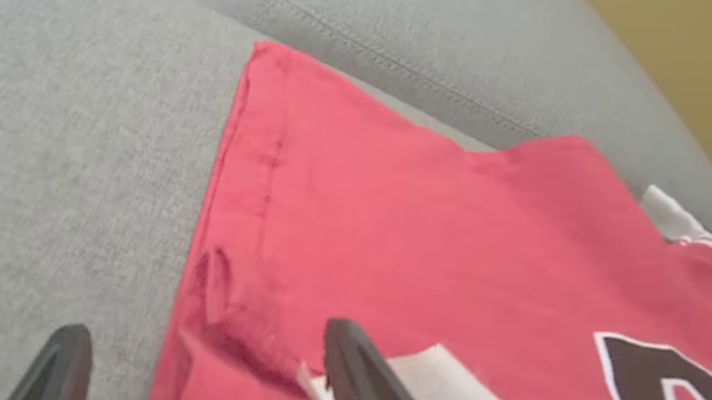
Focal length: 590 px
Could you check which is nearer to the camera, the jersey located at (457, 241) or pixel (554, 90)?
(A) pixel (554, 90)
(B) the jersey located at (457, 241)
B
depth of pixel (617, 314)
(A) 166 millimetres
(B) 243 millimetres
B
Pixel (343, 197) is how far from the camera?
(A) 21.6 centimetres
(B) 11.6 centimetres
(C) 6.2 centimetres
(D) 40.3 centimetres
A
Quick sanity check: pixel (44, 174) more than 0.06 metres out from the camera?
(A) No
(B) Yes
B
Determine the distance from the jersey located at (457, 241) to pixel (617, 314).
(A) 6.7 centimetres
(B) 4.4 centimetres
A
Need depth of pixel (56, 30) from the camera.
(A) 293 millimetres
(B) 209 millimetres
B
